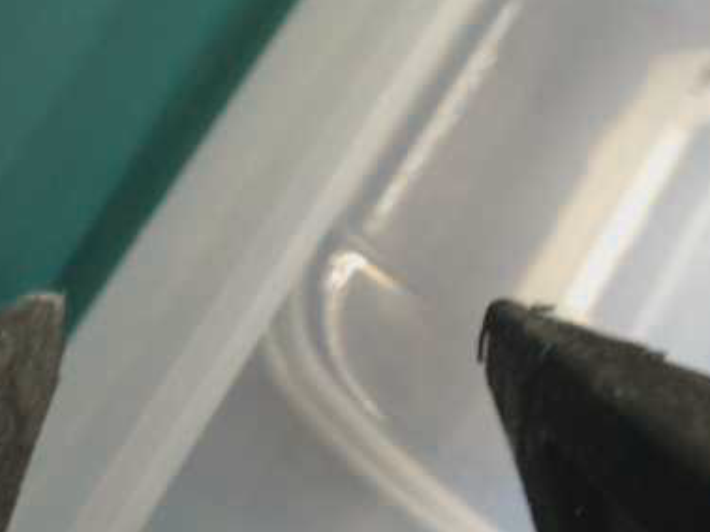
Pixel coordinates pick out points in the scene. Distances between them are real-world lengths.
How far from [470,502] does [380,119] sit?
116 mm

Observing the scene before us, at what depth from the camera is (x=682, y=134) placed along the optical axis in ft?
1.141

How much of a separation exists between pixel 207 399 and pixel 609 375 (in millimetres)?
218

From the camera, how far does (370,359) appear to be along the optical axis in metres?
0.333

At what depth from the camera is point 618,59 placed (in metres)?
0.357

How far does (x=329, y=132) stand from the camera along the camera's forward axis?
14.10 inches

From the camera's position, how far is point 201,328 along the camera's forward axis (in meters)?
0.340

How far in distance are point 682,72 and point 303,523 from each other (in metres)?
0.169

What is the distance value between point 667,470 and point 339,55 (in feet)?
0.901

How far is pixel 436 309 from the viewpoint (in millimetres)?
337

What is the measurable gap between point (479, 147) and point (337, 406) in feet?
0.285

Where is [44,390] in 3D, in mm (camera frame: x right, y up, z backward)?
(-41, -16, -155)

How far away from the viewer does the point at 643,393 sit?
0.121 metres

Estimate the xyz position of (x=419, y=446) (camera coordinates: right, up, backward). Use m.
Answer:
(0.017, -0.049, -0.324)

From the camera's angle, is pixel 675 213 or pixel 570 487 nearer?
pixel 570 487

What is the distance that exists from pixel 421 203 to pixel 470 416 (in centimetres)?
6.4

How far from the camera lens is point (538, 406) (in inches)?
5.74

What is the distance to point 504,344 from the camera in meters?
0.160

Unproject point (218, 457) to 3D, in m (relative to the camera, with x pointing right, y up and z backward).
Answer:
(-0.037, -0.053, -0.327)

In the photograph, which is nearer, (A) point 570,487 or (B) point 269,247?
(A) point 570,487
